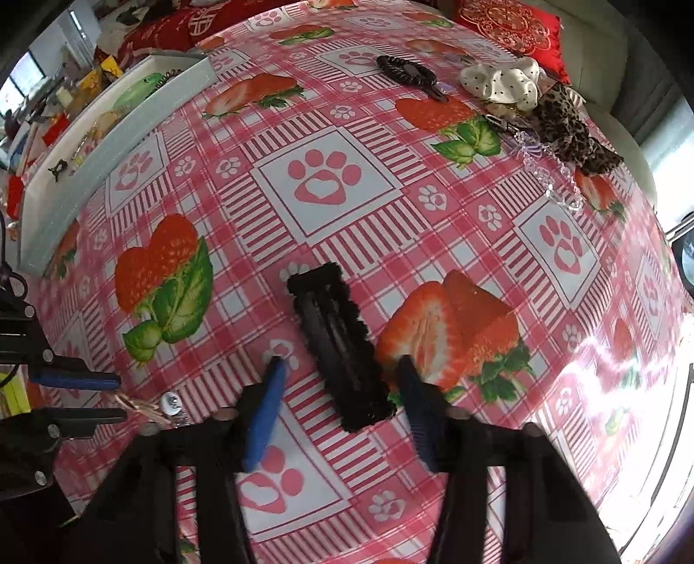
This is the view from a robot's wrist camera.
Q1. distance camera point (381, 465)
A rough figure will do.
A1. Somewhere near 11cm.

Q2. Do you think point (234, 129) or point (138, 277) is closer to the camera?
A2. It's point (138, 277).

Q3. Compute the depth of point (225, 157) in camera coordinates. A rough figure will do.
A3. 16cm.

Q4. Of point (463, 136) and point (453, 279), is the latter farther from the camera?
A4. no

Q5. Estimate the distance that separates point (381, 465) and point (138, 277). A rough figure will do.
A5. Approximately 18cm.

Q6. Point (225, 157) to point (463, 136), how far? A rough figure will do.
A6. They're about 18cm apart.

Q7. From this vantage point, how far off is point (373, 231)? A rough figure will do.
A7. Estimated at 14cm.

